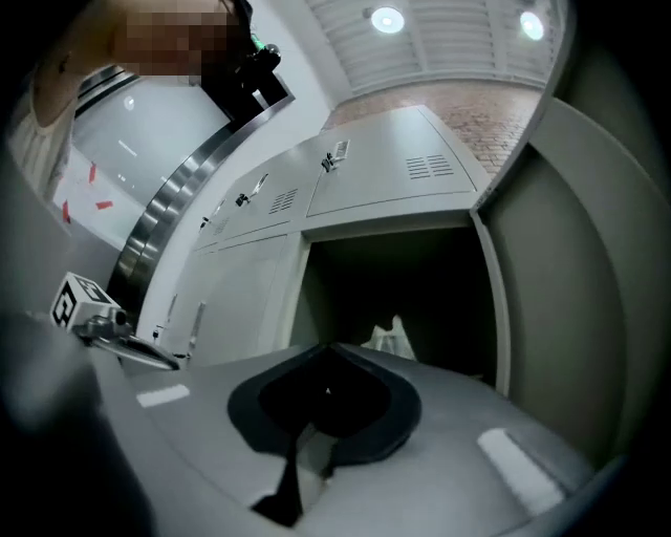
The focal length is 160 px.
I'd like the distance from the camera to point <210, 212>. (in centimetres) It's about 61.8 centimetres away.
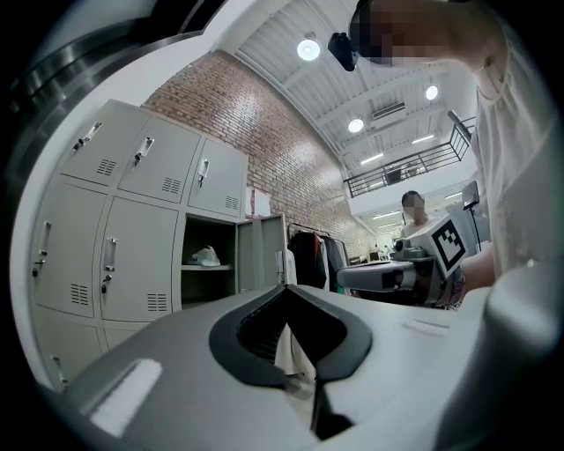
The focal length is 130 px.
I'd like the distance from the camera to point <286, 152>. (in centimetres) It's about 207.2 centimetres away.
